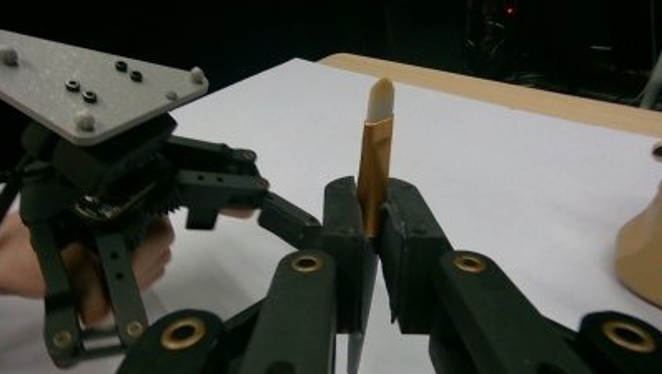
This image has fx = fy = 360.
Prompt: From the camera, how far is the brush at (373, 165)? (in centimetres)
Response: 9.3 cm.

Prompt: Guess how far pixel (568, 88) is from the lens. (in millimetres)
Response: 1655 mm.

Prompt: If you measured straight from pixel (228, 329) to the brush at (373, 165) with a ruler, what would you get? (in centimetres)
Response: 5.2 cm.

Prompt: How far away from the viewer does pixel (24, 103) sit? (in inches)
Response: 4.5 in.

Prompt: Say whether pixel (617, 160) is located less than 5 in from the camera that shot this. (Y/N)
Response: N.

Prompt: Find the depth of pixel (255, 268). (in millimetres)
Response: 275 mm.

